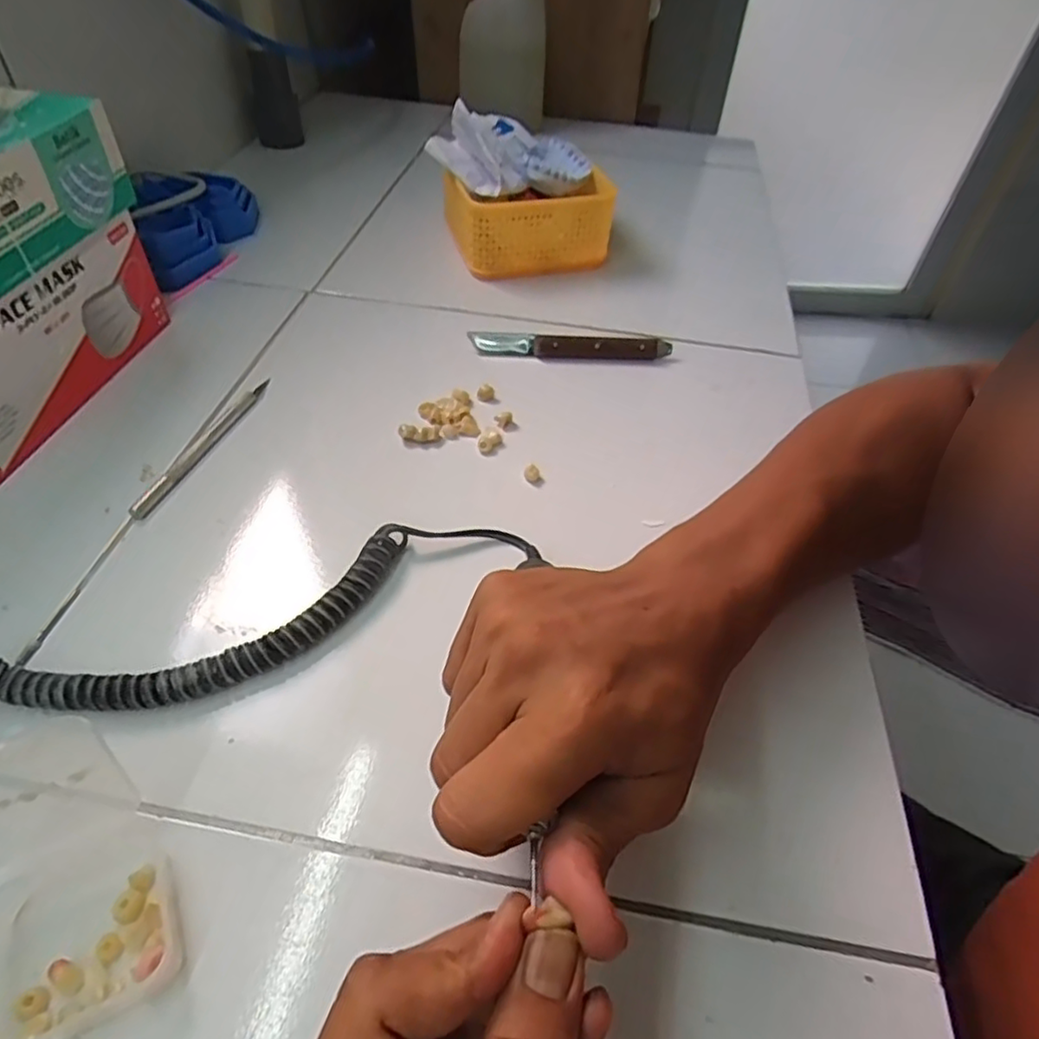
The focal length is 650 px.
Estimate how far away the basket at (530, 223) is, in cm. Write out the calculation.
Edge pixels: (444, 213), (614, 208)
Real size parallel to the image plane ≈ 14.8 cm
Apparent size = √((614 - 444)² + (213 - 208)²) = 170 px
Depth = focal length · real size / apparent size = 650 · 14.8 / 170 = 56.6 cm
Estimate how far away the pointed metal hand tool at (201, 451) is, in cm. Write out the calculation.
Edge pixels: (267, 378), (132, 519)
Real size parallel to the image plane ≈ 12.3 cm
Apparent size = √((267 - 132)² + (519 - 378)²) = 195 px
Depth = focal length · real size / apparent size = 650 · 12.3 / 195 = 41.0 cm
